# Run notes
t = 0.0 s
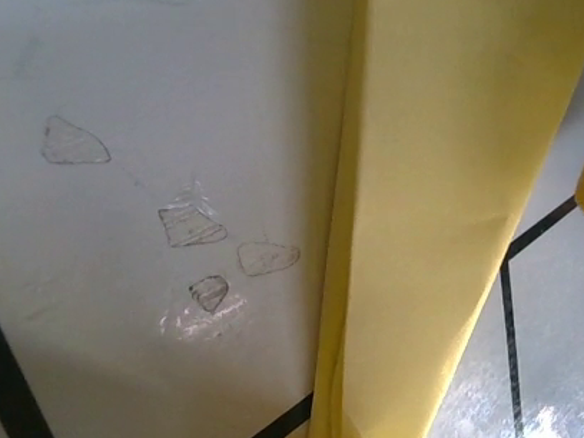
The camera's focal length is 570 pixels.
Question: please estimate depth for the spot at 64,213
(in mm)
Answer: about 64 mm

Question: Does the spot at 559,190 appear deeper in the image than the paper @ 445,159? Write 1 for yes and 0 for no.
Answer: 1

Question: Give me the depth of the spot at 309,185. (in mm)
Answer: about 88 mm

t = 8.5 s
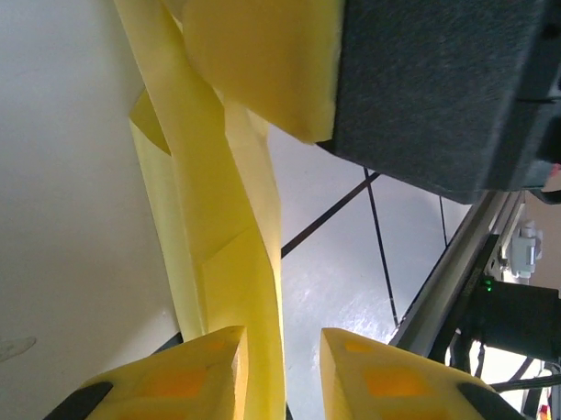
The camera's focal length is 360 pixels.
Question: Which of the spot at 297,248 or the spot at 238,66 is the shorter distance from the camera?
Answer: the spot at 238,66

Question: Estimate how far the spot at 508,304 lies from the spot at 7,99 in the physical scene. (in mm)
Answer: about 362 mm

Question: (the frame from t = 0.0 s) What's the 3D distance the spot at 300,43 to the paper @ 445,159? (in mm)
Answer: about 36 mm

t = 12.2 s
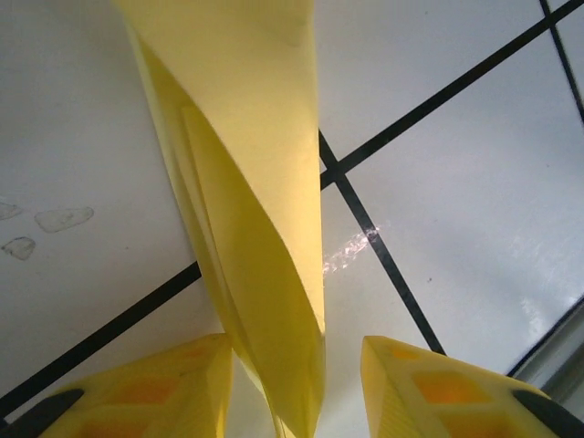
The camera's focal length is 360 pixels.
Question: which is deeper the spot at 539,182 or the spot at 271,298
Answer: the spot at 539,182

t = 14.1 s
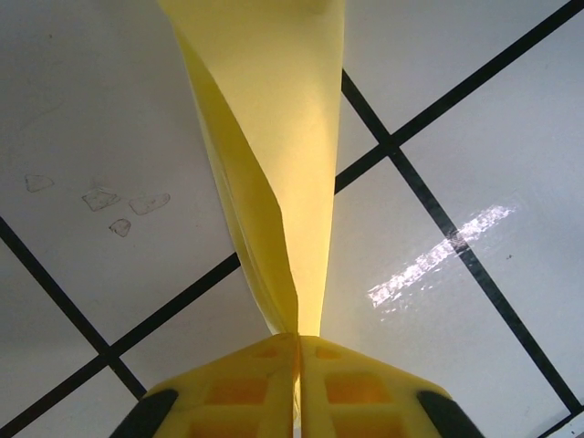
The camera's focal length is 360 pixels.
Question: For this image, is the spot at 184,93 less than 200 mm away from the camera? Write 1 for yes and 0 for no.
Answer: 1

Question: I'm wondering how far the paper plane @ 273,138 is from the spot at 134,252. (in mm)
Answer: about 51 mm

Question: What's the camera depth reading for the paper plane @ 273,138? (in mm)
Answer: about 94 mm

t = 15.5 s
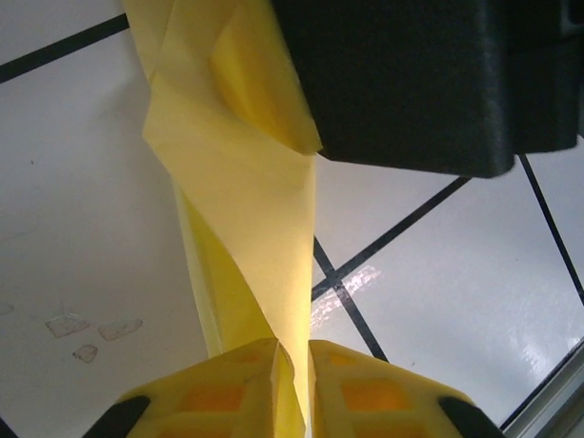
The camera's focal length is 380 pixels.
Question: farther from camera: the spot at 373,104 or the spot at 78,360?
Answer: the spot at 78,360

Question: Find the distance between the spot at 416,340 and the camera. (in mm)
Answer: about 143 mm

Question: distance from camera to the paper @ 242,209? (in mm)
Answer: about 109 mm

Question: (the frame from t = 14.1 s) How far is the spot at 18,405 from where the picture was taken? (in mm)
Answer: about 105 mm

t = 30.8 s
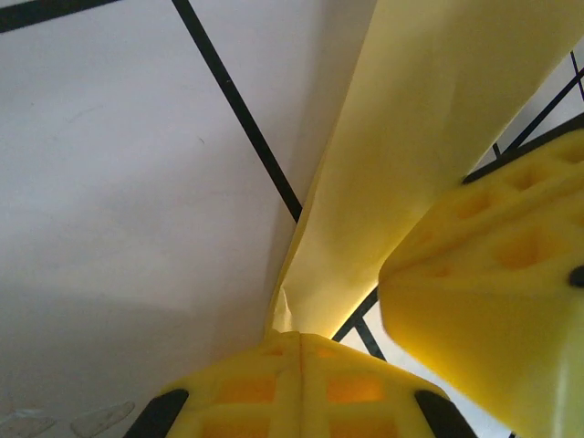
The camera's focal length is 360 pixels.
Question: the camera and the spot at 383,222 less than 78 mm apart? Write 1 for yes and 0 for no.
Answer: 0

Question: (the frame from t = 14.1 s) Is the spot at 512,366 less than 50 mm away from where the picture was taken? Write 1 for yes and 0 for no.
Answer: 0

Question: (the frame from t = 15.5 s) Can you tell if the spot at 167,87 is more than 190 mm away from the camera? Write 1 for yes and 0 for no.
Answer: 0

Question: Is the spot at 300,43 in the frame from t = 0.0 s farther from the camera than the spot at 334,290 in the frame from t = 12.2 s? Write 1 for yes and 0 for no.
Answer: 0

